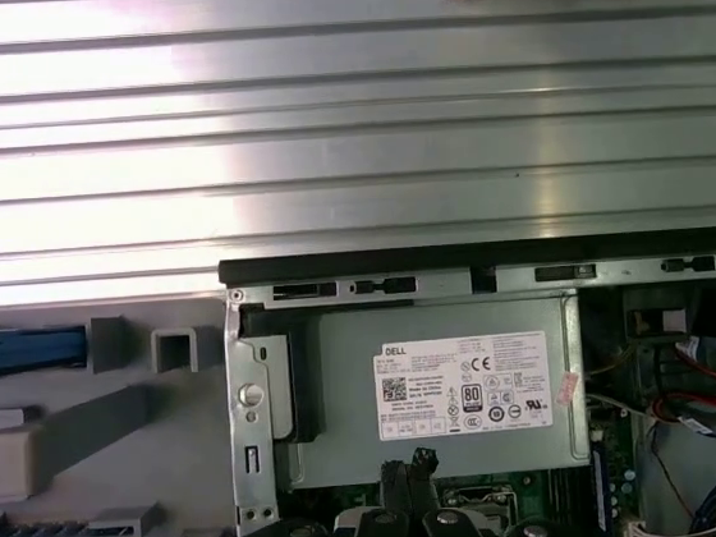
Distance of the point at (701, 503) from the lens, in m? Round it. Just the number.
0.35
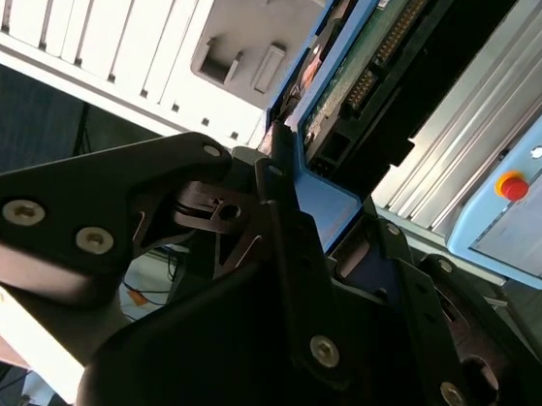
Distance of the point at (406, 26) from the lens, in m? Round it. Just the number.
0.11
